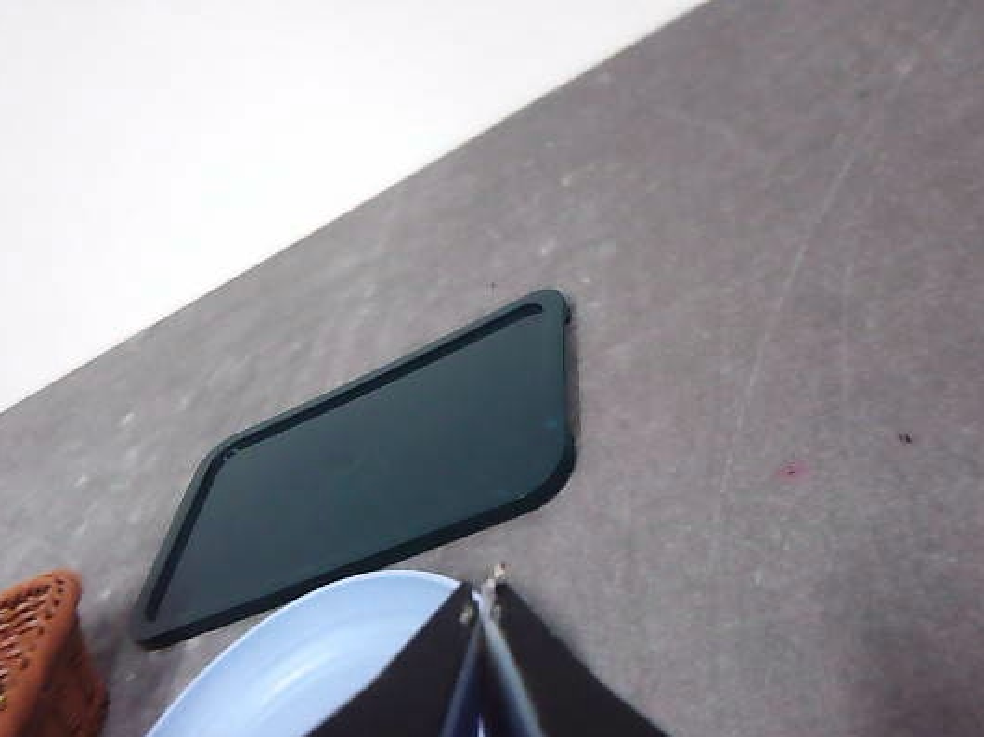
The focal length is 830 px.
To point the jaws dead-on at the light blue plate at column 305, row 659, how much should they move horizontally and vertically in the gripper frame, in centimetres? Left 7.5 cm and down 14.0 cm
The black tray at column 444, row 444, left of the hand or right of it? Left
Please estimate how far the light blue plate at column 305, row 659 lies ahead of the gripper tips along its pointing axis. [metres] About 0.191 m
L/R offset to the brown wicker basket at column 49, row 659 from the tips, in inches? Left 7.6 in
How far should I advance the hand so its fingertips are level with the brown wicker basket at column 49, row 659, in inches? About 8.2 in
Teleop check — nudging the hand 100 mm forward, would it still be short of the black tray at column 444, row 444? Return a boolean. True
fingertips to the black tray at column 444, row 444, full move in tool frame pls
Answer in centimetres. Left 1.9 cm, down 7.8 cm and forward 28.2 cm
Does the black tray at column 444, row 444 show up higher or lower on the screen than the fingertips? Higher
